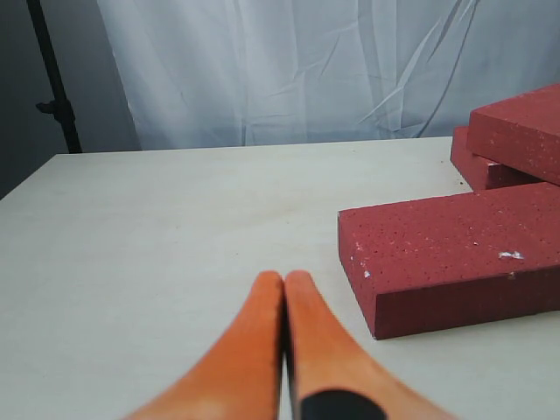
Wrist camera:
Looking through the camera, the point at [328, 363] is about 73 millimetres away.
The camera depth at the point at [24, 242] is 499 millimetres.
The range from the camera to the point at [141, 247] is 476 millimetres.
The depth of the point at [34, 367] is 342 millimetres.
The distance between the lens and the point at [298, 126] is 739 millimetres.
